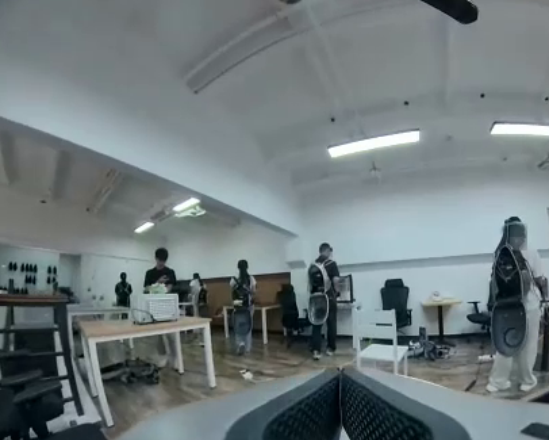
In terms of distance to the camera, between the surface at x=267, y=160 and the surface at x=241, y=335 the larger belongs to the surface at x=267, y=160.
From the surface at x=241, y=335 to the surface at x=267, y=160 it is 9.1 ft.
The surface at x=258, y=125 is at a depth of 9.8 ft.
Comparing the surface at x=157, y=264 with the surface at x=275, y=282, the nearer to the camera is the surface at x=157, y=264.
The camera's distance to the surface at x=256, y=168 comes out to 10.3 ft.
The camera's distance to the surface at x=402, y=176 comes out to 10.3 ft.
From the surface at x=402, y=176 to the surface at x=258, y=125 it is 8.1 ft.
